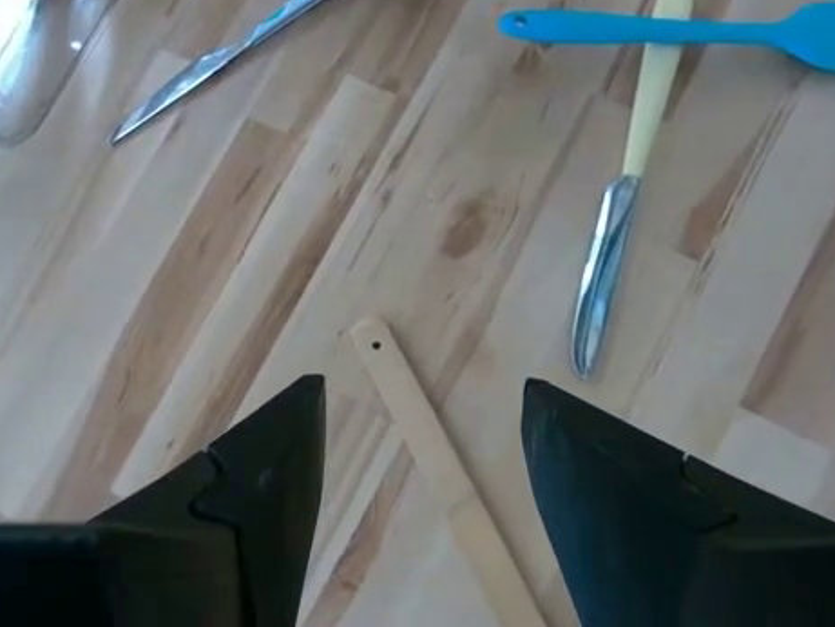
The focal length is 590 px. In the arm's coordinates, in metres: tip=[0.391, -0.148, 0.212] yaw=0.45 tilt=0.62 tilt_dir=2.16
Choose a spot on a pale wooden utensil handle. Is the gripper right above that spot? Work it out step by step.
Pale wooden utensil handle: pixel (426, 448)
Where the gripper would land: (426, 444)
Gap right in the picture ≈ 0.000 m
Gap up in the picture ≈ -0.002 m
Picture right, in the arm's axes = (cos(yaw), sin(yaw)) = (cos(0.45), sin(0.45)) = (0.900, 0.435)
Picture up, in the arm's axes = (-sin(yaw), cos(yaw)) = (-0.435, 0.900)
Move = gap right × picture right + gap up × picture up = 0.000 × (0.900, 0.435) + (-0.002) × (-0.435, 0.900) = (0.001, -0.002) m
Goal = tip + move = (0.391, -0.148) + (0.001, -0.002) = (0.392, -0.150) m
Distance to move = √(0.001² + (-0.002)²) = 0.002 m
Lined up (within 0.02 m)? 0.002 < 0.02, so yes
